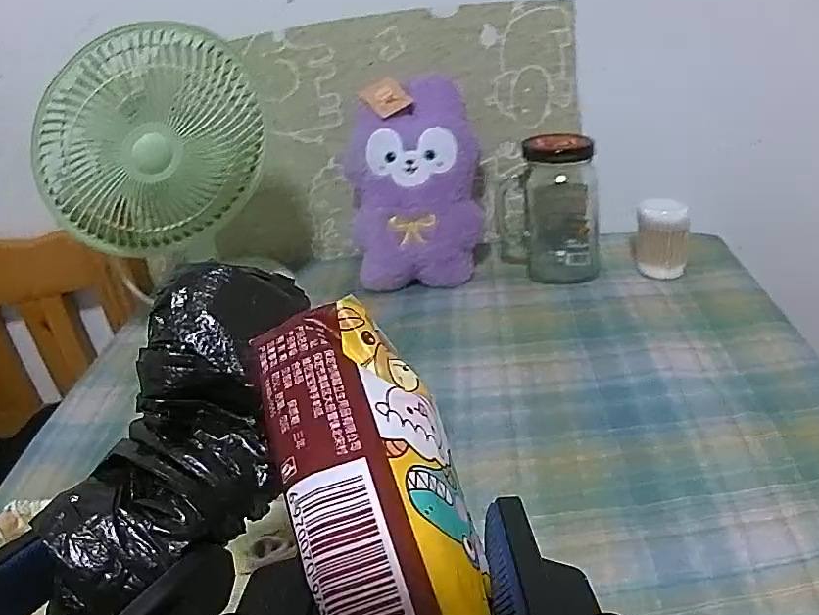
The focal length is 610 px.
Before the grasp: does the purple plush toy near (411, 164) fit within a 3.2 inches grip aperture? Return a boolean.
False
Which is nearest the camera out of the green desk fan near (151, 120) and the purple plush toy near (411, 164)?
The green desk fan.
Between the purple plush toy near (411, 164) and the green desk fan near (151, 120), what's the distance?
10.1 inches.
